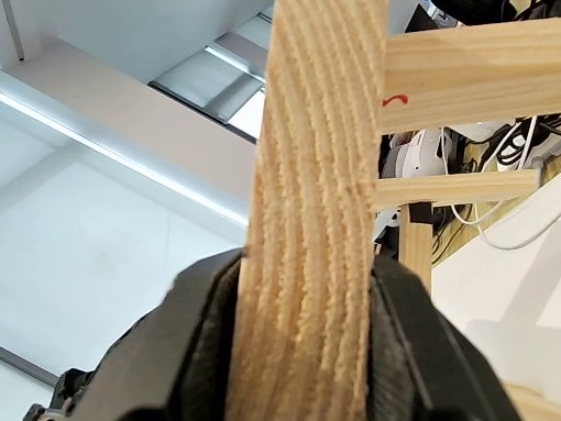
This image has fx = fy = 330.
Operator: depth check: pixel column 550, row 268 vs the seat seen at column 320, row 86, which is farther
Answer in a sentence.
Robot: In this photo, of pixel column 550, row 268 and the seat seen at column 320, row 86, the more distant one is pixel column 550, row 268.
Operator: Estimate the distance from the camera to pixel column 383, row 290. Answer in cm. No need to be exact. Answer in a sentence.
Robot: Relative to the camera, pixel column 383, row 290 sits at a depth of 6 cm.
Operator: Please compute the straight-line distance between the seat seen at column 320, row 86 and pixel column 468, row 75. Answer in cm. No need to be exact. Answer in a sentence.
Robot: Between the seat seen at column 320, row 86 and pixel column 468, row 75, the distance is 6 cm.
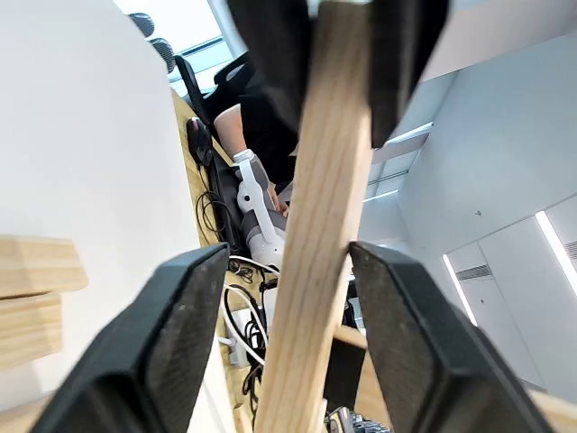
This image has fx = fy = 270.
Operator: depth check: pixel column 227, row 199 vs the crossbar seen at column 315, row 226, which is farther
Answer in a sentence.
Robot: In this photo, of pixel column 227, row 199 and the crossbar seen at column 315, row 226, the more distant one is pixel column 227, row 199.
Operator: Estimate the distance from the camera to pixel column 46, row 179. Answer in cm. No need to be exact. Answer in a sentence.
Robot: Relative to the camera, pixel column 46, row 179 sits at a depth of 21 cm.
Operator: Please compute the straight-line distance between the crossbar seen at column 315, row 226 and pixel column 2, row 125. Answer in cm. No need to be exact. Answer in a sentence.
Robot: Between the crossbar seen at column 315, row 226 and pixel column 2, row 125, the distance is 24 cm.
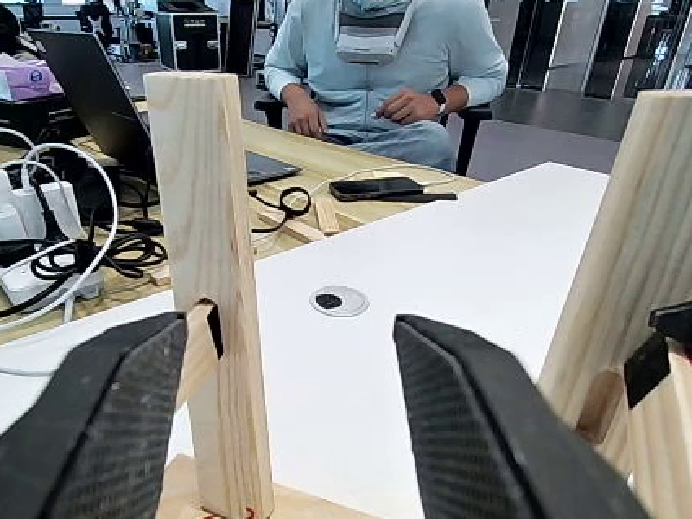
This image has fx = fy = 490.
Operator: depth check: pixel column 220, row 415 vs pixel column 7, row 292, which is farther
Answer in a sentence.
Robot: In this photo, of pixel column 220, row 415 and pixel column 7, row 292, the more distant one is pixel column 7, row 292.
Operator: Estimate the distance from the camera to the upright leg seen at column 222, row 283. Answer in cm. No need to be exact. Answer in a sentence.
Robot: Relative to the camera, the upright leg seen at column 222, row 283 sits at a depth of 17 cm.
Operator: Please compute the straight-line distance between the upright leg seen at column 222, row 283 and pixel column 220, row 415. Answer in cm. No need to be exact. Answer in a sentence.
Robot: Between the upright leg seen at column 222, row 283 and pixel column 220, row 415, the distance is 6 cm.
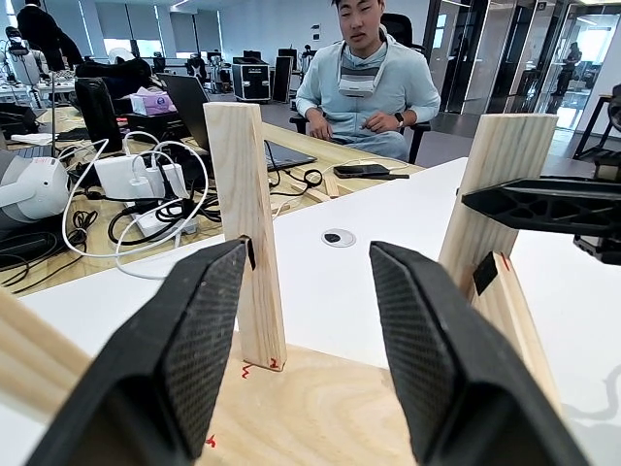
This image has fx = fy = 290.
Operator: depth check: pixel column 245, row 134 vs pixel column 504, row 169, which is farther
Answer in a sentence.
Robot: In this photo, of pixel column 245, row 134 and pixel column 504, row 169, the more distant one is pixel column 504, row 169.
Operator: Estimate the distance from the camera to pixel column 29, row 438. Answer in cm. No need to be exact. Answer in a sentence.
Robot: Relative to the camera, pixel column 29, row 438 sits at a depth of 23 cm.
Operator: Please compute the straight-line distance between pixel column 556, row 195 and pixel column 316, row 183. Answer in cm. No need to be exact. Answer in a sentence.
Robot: Between pixel column 556, row 195 and pixel column 316, row 183, the distance is 59 cm.
